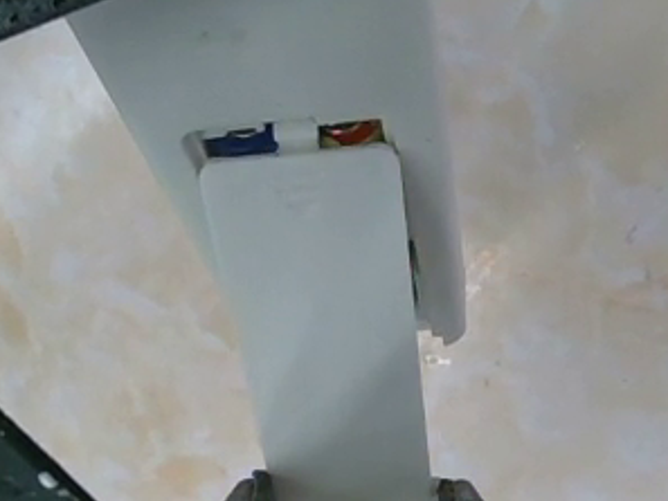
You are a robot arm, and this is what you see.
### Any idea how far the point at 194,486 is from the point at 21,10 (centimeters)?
About 25.2 cm, straight-line.

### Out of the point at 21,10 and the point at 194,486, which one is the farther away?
That's the point at 194,486.

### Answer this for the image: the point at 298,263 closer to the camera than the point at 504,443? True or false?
True.

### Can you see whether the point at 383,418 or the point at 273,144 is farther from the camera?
The point at 383,418, it's more distant.

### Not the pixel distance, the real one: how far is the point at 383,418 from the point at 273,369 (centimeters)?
The distance is about 1.8 cm.

